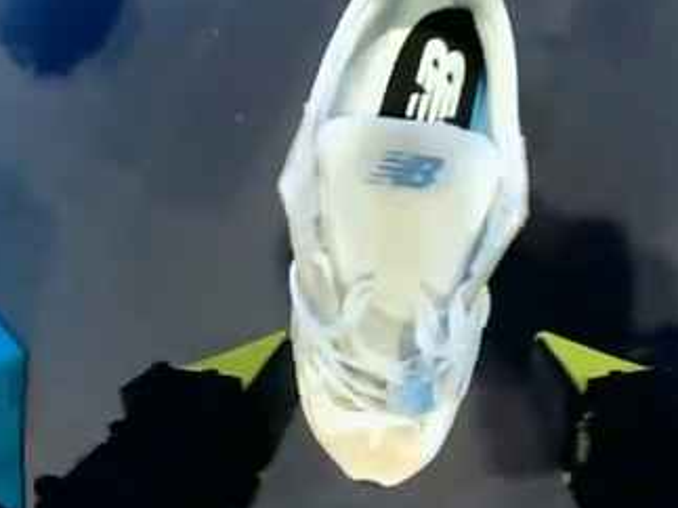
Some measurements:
nearer to lens (the shoe at (399, 223) / the spot at pixel (129, 49)) = shoe at (399, 223)
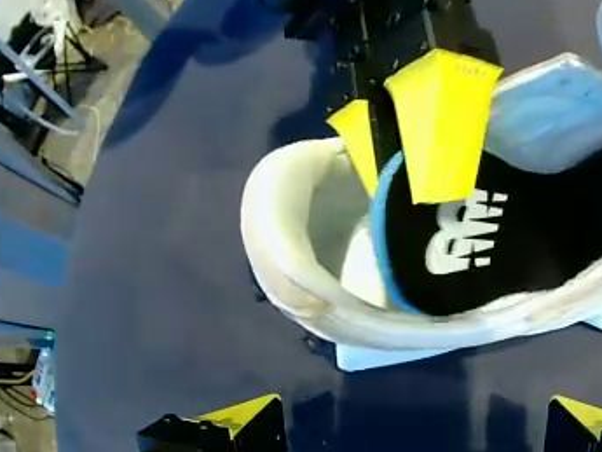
nearer to lens (the spot at pixel (484, 60) / the spot at pixel (189, 150)) = spot at pixel (484, 60)
